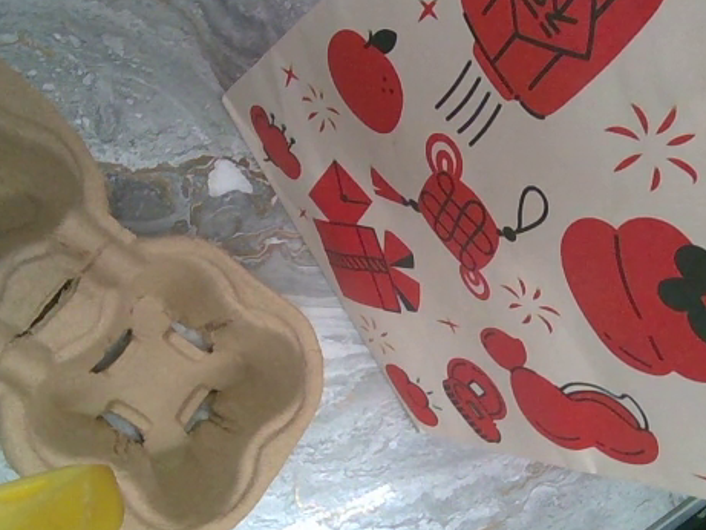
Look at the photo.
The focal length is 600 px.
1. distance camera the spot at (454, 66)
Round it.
Roughly 18 centimeters.
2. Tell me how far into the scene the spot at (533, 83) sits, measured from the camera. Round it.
Around 16 centimeters.
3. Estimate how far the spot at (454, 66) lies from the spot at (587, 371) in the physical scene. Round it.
It's about 11 centimeters.
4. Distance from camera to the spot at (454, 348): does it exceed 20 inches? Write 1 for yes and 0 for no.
0
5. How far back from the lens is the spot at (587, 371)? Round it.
Looks like 20 centimeters.
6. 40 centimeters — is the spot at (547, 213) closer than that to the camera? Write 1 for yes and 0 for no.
1
